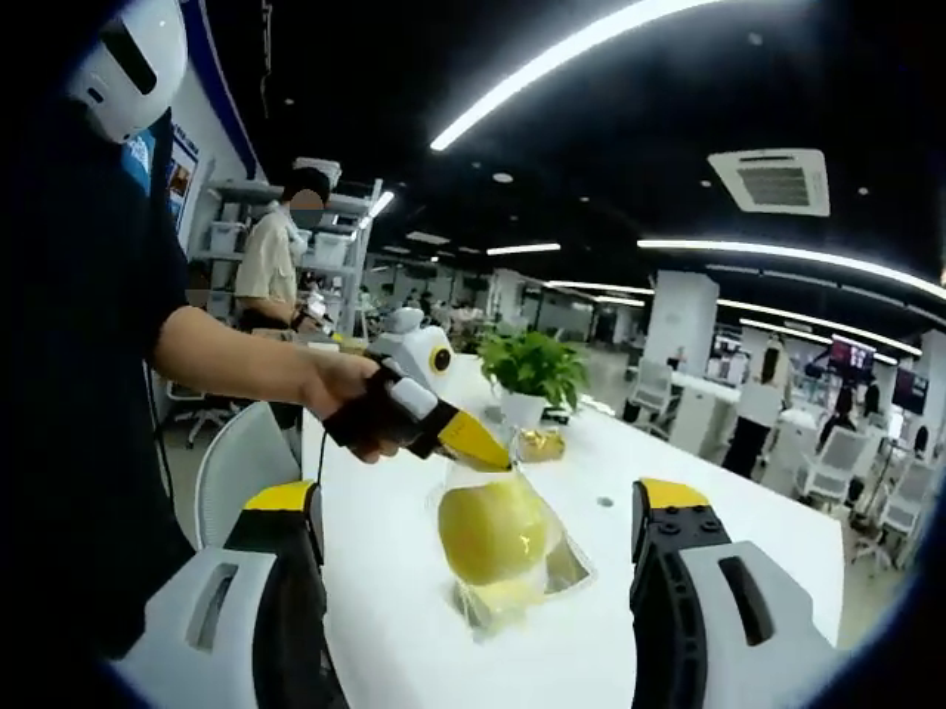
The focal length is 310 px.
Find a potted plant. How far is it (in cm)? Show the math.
Location: (537, 370)
Endpoints: (501, 386), (574, 350)
Size in the image = √((574 - 501)² + (386 - 350)²) = 81 px
Real size ≈ 25.6 cm
Depth = focal length × real size / size in the image = 310 × 25.6 / 81 = 98.0 cm
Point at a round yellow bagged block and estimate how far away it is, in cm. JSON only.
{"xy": [491, 523], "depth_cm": 17.3}
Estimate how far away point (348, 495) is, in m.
0.50
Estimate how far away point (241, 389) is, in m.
0.24
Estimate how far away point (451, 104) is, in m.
2.05
